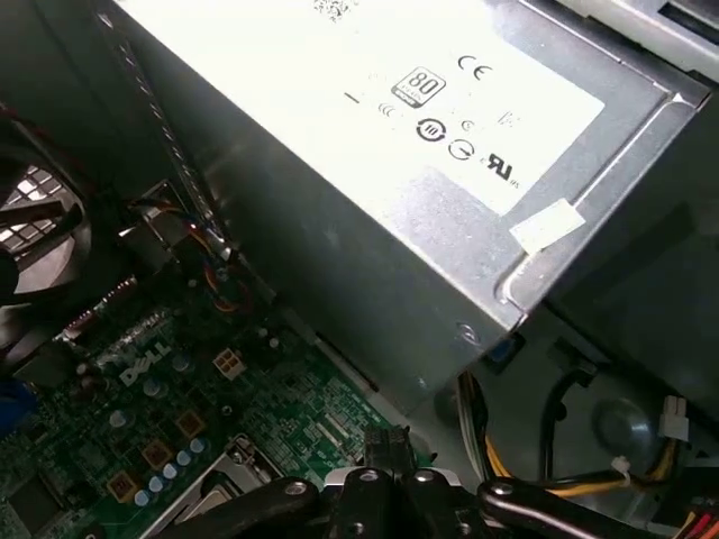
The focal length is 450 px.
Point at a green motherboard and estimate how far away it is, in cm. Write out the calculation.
Position in the image: (183, 376)
Endpoints: (135, 284), (193, 481)
Apparent size = √((193 − 135)² + (481 − 284)²) = 205 px
True size ≈ 10.3 cm
Distance from the camera = focal length × true size / apparent size = 450 × 10.3 / 205 = 22.6 cm
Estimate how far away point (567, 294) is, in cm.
22.8
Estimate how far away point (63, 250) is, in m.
0.170
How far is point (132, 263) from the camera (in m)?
0.178
